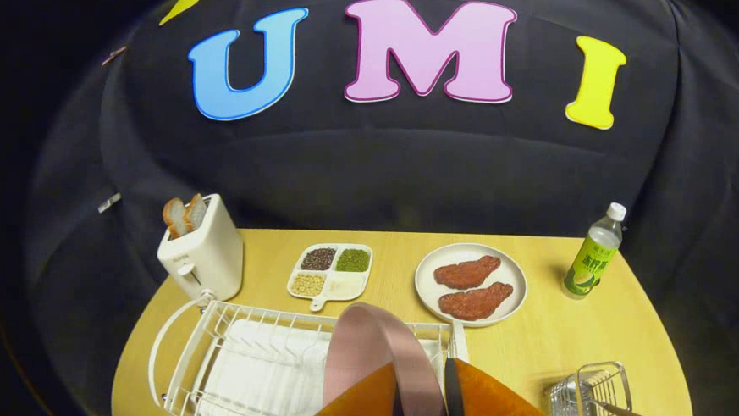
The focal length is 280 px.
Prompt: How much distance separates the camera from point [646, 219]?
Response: 582 mm.

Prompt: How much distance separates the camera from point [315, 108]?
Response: 573 mm.

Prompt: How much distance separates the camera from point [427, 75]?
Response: 513 mm.

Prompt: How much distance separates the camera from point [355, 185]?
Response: 673 mm.

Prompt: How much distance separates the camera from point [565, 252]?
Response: 507 mm.

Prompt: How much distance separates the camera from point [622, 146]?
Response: 514 mm.

